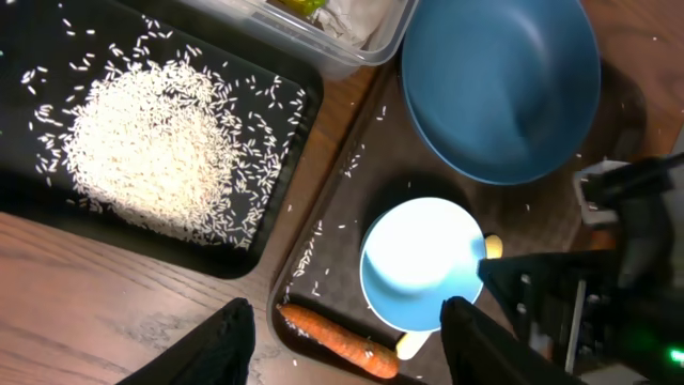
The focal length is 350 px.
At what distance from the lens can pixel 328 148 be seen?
32.8 centimetres

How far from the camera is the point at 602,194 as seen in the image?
0.212 meters

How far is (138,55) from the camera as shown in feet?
0.939

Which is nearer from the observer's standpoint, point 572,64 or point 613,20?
point 572,64

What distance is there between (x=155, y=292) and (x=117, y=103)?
0.538 ft

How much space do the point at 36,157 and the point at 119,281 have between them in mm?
119

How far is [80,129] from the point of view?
28.0 centimetres

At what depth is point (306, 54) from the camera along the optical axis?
0.277 m

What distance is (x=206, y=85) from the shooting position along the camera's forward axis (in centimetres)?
29.9

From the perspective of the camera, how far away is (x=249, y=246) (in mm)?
315

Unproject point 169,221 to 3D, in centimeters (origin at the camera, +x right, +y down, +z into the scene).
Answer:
(-15.1, 2.5, 29.9)

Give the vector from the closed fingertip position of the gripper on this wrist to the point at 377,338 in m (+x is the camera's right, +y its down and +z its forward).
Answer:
(0.034, 0.112, 0.252)

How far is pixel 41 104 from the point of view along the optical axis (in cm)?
27.3

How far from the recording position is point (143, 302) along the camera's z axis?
11.85 inches

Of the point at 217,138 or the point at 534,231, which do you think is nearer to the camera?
the point at 217,138

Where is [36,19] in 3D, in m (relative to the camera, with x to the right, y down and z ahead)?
(-0.241, -0.136, 0.270)

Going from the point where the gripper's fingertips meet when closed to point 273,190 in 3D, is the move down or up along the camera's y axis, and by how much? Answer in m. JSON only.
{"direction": "up", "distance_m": 0.036}

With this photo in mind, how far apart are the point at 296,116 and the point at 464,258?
0.696 ft

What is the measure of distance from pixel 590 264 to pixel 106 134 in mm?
365

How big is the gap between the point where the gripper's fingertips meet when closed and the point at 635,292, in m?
0.192

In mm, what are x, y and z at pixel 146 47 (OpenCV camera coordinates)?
(-165, -122, 287)

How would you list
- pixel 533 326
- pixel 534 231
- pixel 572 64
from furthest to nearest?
pixel 534 231 → pixel 572 64 → pixel 533 326

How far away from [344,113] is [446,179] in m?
0.122

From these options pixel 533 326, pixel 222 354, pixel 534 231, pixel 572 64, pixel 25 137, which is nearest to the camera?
pixel 222 354

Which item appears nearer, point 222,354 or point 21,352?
point 222,354

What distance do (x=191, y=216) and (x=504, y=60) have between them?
0.343 metres

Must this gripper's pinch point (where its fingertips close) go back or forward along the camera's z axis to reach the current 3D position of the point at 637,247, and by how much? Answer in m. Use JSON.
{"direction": "forward", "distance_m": 0.098}
